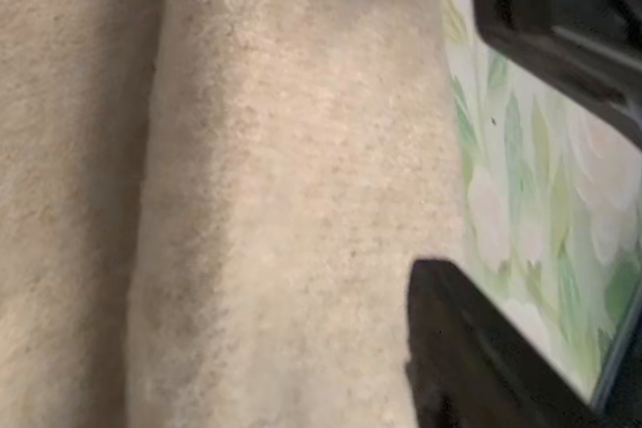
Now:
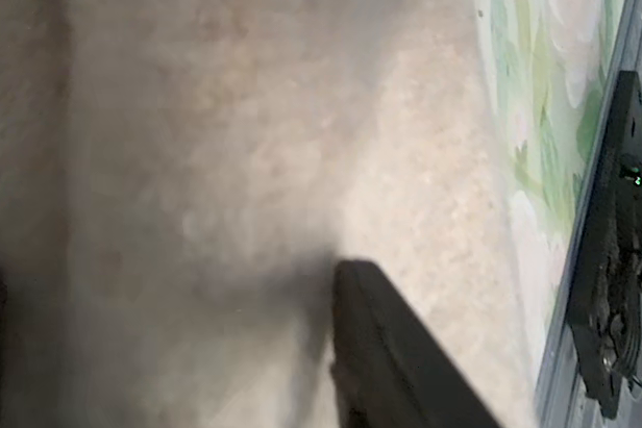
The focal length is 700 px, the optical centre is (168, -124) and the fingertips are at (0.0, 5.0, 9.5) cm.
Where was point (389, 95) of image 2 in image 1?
[363, 25]
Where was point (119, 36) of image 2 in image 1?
out of view
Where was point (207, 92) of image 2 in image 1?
out of view
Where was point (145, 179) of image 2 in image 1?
out of view
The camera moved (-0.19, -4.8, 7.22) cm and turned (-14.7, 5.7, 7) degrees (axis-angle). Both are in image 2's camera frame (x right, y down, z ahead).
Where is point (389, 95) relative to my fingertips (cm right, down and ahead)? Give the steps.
Same point in image 1: (363, 25)
Lens distortion: small
Without the rotation = (363, 25) rotated by (14.7, -5.7, -7) degrees = (292, -177)
Parallax in y = -177 - 95 = -272 px
Pixels from centre = -177 - (-124) = -53 px
Depth = (focal length · move down - pixels from centre · move ahead) / parallax = (700 · (-4.8) - (-53) · 7.22) / (-272) = (-3360 - (-382.66)) / (-272) = -2977.34 / (-272) = 10.9 cm
Right of the camera ≈ 3.5 cm
Down from the camera ≈ 3.2 cm
From the fingertips = (right, down, depth) - fingertips = (3.5, 3.2, 10.9) - (0.0, 5.0, 9.5) = (3.5, -1.8, 1.4) cm
Between the fingers? no
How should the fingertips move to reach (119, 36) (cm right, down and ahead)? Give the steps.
Same point in image 1: out of view, so can't triangulate
Estimated depth ≈ 9.1 cm
Right of the camera = (x - centre x) · depth / focal length = (119 - 168) · 9.1 / 700 = -0.6 cm
Down from the camera = (y - centre y) · depth / focal length = (36 - (-124)) · 9.1 / 700 = 2.1 cm
From the fingertips = (right, down, depth) - fingertips = (-0.6, 2.1, 9.1) - (0.0, 5.0, 9.5) = (-0.6, -2.9, -0.4) cm
Between the fingers? no
